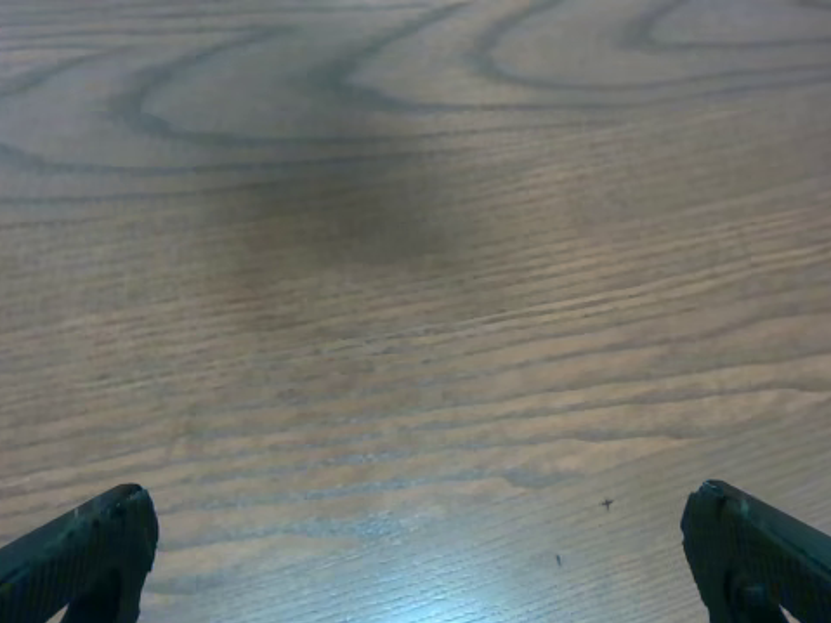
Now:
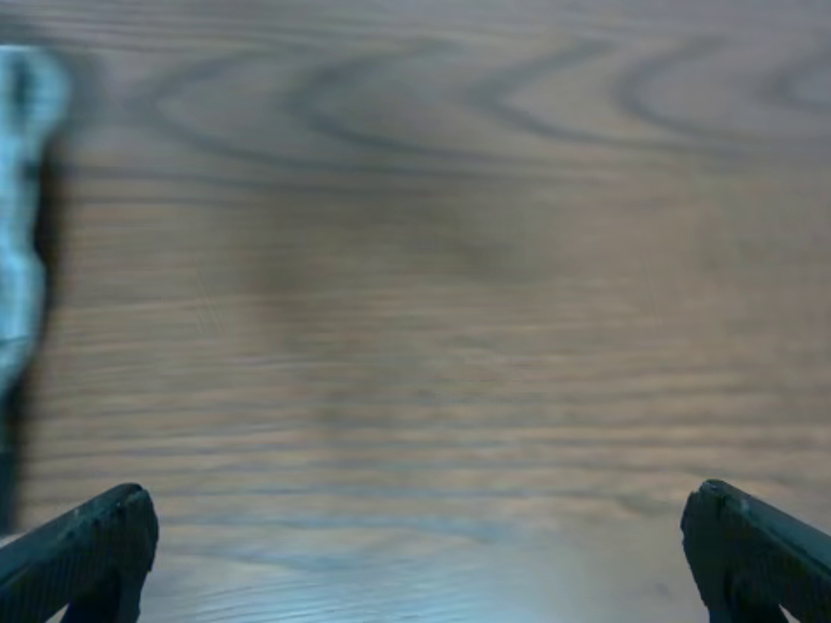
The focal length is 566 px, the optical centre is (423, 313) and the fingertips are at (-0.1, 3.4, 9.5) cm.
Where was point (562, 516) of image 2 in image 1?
[449, 501]
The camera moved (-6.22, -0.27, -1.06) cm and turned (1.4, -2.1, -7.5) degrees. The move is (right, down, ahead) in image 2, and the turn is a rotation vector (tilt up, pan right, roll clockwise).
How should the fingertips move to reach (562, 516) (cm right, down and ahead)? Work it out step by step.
In image 1: (449, 501)
Lens distortion: small
Corrected for the turn = (449, 501) rotated by (-1.4, 2.1, 7.5) degrees = (444, 520)
Parallax in x = 444 - 562 = -118 px
Pixels from centre = 444 - 423 = 21 px
Depth = (focal length * move right - pixels from centre * move ahead) / parallax = (566 * (-6.22) - 21 * (-1.06)) / (-118) = (-3520.52 - (-22.26)) / (-118) = -3498.26 / (-118) = 29.6 cm
Right of the camera = (x - centre x) * depth / focal length = (562 - 423) * 29.6 / 566 = 7.3 cm
Down from the camera = (y - centre y) * depth / focal length = (516 - 313) * 29.6 / 566 = 10.6 cm
Offset = (right, down, depth) - fingertips = (7.3, 10.6, 29.6) - (-0.1, 3.4, 9.5) = (7.4, 7.2, 20.1) cm
Between the fingers? no
